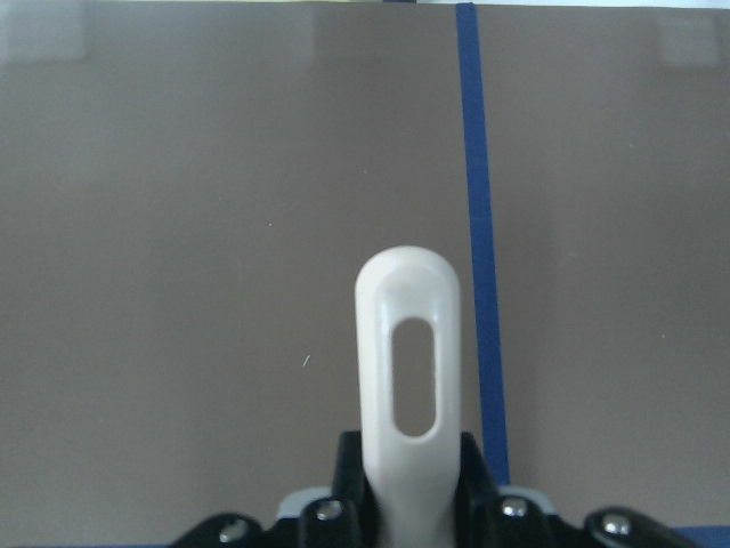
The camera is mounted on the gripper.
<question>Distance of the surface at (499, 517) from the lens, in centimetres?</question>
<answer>11.0 cm.</answer>
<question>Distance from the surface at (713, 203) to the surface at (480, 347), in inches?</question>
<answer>4.9 in.</answer>
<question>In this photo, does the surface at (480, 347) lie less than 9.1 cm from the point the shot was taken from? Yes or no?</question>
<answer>No.</answer>
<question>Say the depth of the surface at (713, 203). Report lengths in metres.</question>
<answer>0.236 m.</answer>
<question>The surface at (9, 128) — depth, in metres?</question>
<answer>0.231 m.</answer>
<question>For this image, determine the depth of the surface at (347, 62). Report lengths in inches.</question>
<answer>9.5 in.</answer>
